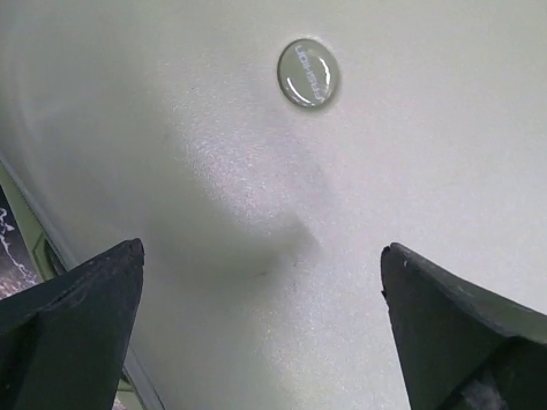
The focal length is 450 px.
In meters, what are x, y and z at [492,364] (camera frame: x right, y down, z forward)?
(0.038, 0.028, 0.079)

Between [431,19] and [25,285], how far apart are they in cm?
33.1

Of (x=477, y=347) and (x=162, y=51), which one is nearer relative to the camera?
(x=477, y=347)

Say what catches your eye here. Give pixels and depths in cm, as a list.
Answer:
- round badge (308, 73): 17.5 cm

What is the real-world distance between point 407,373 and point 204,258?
0.259ft

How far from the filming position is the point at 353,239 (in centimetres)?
18.5

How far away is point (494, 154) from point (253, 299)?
5.49 inches

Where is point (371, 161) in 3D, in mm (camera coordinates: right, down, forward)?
(41, -18, 188)

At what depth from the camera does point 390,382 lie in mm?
190

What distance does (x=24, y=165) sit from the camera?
15.8 centimetres

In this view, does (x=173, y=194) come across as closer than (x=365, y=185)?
Yes

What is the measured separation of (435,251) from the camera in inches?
8.00

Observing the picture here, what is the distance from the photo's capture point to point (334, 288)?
0.181 m

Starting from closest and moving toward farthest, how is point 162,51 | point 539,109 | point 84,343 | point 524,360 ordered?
point 524,360 → point 84,343 → point 162,51 → point 539,109

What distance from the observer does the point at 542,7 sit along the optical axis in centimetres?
23.6

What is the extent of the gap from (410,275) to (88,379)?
0.085 metres

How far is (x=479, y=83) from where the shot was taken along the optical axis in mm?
215

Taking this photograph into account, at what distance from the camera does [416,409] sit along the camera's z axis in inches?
4.64
